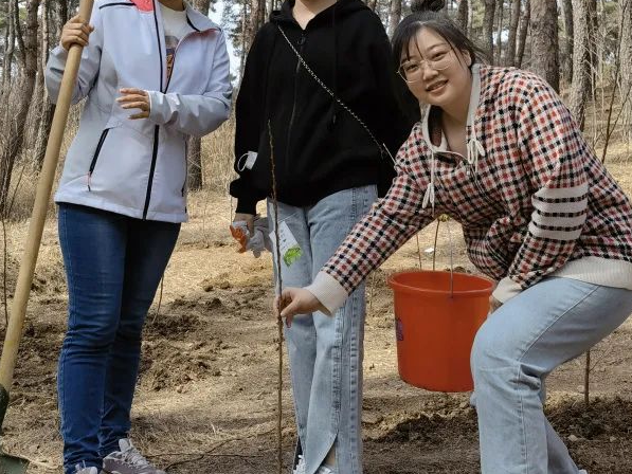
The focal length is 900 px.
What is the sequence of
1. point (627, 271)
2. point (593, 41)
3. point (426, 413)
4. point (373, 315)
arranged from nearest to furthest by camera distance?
point (627, 271), point (426, 413), point (373, 315), point (593, 41)

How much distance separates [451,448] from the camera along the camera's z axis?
3.43 meters

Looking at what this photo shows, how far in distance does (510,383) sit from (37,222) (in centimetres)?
133

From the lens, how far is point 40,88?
17244mm

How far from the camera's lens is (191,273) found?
7.48 metres

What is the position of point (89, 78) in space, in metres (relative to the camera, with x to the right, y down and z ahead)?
(-0.68, -0.48, 2.68)

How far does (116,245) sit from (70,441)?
596mm

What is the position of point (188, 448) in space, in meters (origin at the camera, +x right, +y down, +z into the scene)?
(-0.51, 0.85, 3.63)

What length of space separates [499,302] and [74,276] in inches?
47.8

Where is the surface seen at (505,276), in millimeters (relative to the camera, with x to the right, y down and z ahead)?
(491, 103, 2382)

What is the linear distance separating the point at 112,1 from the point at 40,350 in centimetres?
310

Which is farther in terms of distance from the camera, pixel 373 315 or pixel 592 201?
pixel 373 315

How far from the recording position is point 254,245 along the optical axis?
2.85 meters

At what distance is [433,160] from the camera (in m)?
2.28

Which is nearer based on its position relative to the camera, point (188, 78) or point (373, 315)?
point (188, 78)

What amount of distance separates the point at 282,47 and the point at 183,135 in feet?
1.34

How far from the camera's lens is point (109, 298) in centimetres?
263

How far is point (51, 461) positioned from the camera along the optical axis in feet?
11.2

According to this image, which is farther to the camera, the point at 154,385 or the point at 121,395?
the point at 154,385

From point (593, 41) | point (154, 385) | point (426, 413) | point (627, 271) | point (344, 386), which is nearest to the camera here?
point (627, 271)

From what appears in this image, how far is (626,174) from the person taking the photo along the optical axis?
11.1 meters

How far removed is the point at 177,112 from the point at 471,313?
104 centimetres

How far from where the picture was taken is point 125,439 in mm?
3043
